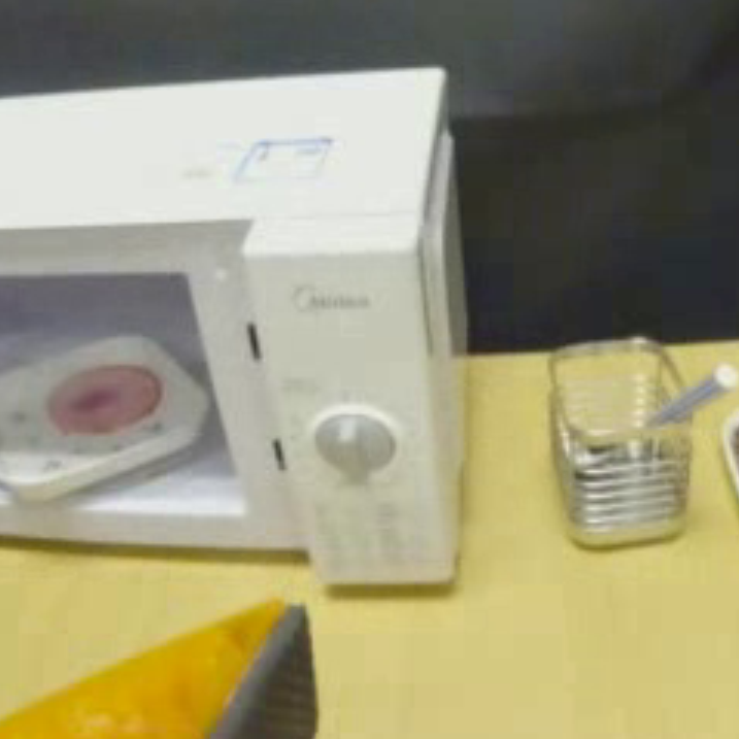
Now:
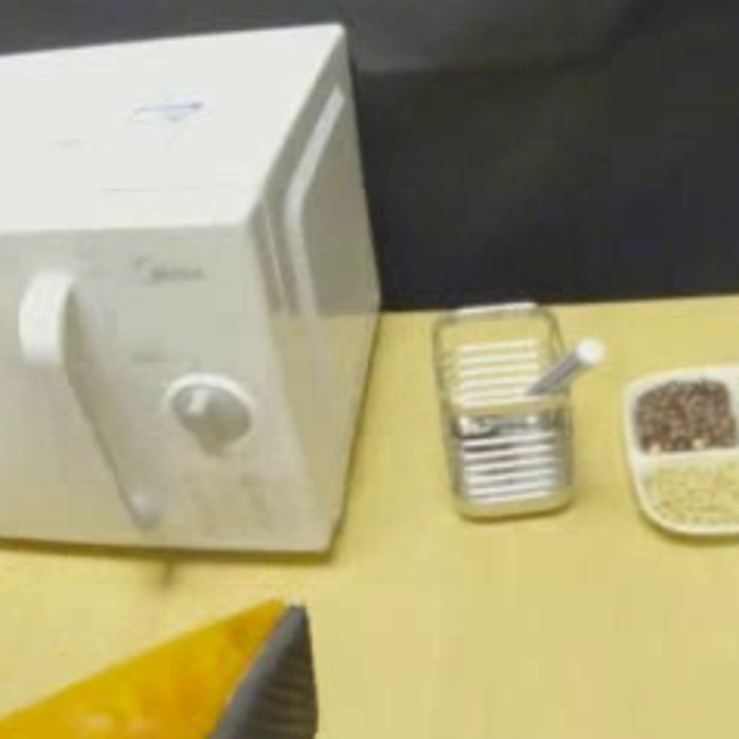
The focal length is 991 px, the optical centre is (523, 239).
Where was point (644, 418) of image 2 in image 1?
out of view
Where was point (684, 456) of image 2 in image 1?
out of view
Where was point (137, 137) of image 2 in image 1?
[270, 169]
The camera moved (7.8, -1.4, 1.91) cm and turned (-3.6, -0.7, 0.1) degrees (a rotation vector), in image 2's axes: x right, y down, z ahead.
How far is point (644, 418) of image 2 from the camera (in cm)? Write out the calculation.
In image 1: out of view, so can't triangulate
Depth ~ 62.5 cm
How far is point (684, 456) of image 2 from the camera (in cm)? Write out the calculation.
In image 1: out of view, so can't triangulate
Depth ~ 58.7 cm
